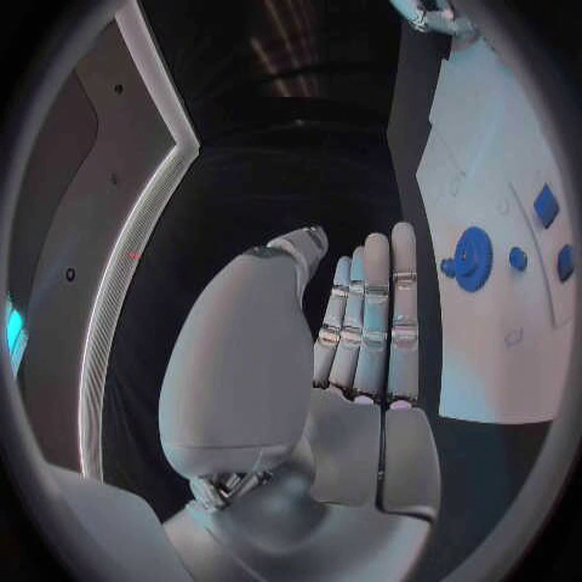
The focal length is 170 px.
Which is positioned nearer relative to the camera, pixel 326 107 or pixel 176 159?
pixel 326 107

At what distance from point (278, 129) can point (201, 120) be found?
631mm

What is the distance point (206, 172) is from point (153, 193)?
19.83 inches

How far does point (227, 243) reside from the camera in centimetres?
79.9

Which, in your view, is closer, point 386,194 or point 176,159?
point 386,194

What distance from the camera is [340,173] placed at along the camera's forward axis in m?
0.761

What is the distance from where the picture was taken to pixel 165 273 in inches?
33.98

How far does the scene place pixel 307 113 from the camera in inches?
31.92

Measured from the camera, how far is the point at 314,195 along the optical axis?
0.761 meters

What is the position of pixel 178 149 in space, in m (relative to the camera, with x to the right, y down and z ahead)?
(-0.993, -0.979, 1.021)

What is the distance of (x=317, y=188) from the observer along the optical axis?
76.8 centimetres

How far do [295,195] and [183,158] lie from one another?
1.147 metres

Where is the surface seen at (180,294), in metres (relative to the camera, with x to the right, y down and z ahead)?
(-0.634, 0.012, 0.796)

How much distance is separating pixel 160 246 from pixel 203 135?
85.3cm

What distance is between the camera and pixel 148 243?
100.5cm

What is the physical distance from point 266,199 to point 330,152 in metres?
0.435

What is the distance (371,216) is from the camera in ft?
2.236

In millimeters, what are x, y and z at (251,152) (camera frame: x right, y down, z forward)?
(-287, -756, 954)

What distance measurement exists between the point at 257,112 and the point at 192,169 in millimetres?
666

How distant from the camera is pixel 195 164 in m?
1.101
